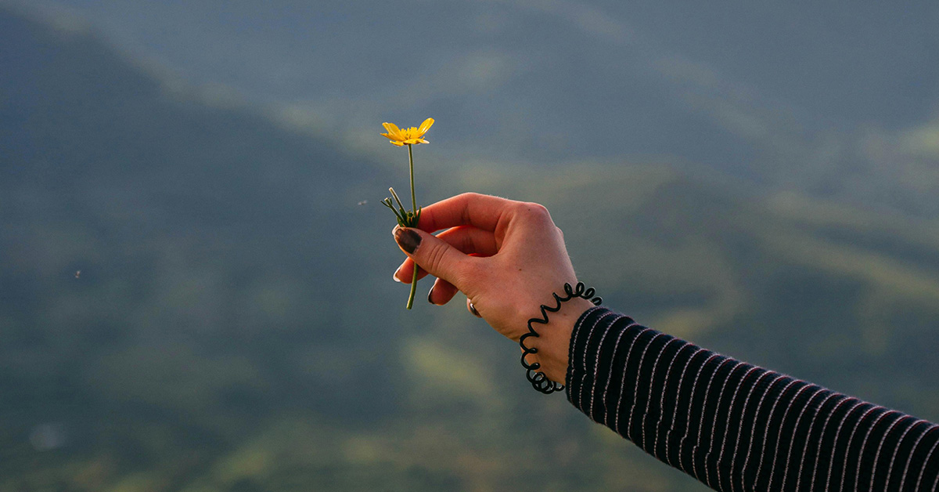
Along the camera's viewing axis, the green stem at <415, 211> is 59.7 centimetres out.
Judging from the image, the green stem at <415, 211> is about 10.8 centimetres long.
